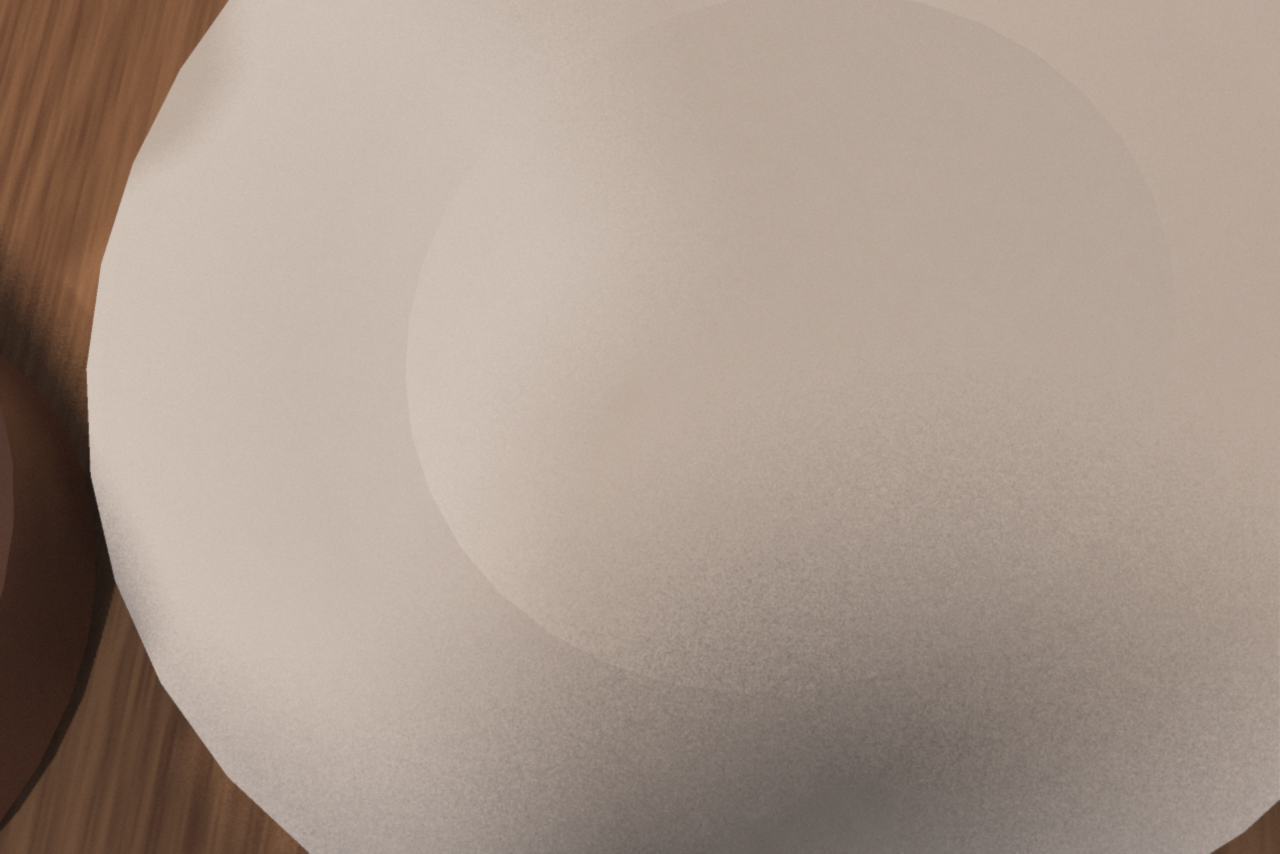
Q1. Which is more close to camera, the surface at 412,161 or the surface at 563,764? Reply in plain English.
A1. The surface at 563,764 is the nearer one.

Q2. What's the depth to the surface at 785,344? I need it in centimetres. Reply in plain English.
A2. It's about 31.5cm away.

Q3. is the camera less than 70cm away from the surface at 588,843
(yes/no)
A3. yes

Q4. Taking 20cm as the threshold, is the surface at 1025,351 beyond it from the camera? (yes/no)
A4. yes

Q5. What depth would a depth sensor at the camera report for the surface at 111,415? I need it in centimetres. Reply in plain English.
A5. Somewhere near 31.4cm.

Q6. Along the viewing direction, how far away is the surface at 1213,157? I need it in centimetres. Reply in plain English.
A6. It's roughly 30.7cm from the lens.

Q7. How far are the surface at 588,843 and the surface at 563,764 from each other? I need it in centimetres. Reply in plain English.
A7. Approximately 1.5cm.

